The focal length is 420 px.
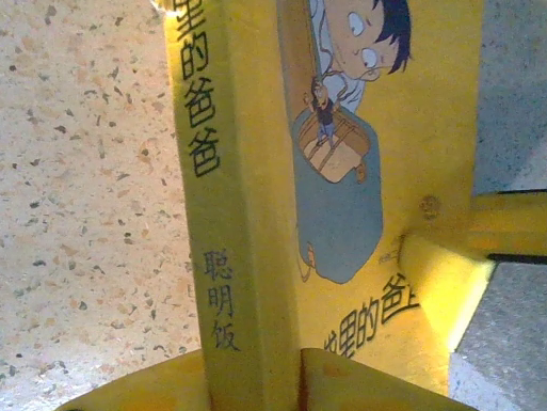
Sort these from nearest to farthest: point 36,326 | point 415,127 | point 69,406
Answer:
point 69,406 → point 36,326 → point 415,127

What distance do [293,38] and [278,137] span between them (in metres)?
0.062

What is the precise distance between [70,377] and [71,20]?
0.325ft

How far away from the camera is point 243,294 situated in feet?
0.214

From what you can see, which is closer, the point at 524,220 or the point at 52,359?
the point at 52,359

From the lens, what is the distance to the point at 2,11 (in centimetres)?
10.1

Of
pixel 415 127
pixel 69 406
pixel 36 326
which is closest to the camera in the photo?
pixel 69 406

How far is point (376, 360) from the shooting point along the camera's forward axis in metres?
0.148

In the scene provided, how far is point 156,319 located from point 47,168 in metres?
0.054

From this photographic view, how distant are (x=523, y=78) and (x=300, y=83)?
0.147m

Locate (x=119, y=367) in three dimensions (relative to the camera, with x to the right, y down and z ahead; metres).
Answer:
(-0.046, 0.049, 0.122)

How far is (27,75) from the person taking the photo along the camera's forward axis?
0.105 meters

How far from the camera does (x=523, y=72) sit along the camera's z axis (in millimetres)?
208

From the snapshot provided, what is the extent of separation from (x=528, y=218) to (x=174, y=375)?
0.146 meters

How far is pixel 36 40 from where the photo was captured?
0.106 m

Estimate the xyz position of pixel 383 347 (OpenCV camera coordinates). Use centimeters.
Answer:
(4.0, 5.1, 15.0)

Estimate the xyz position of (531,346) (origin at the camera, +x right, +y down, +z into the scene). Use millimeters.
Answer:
(76, 41, 122)

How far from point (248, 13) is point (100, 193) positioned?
7.2 cm

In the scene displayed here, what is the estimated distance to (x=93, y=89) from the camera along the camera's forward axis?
0.113m

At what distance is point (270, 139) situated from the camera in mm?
67

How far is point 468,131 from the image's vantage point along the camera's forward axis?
0.177 metres

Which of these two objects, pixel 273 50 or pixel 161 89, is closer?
pixel 273 50

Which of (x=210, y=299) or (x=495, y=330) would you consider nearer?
(x=210, y=299)
